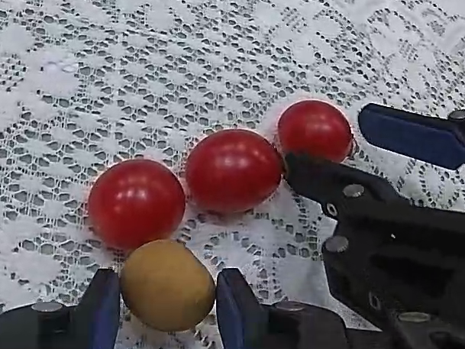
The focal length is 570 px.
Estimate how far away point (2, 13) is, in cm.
22.7
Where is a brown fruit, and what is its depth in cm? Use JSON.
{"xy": [168, 285], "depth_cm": 14.6}
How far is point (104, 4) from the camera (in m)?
0.250
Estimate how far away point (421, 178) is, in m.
0.261
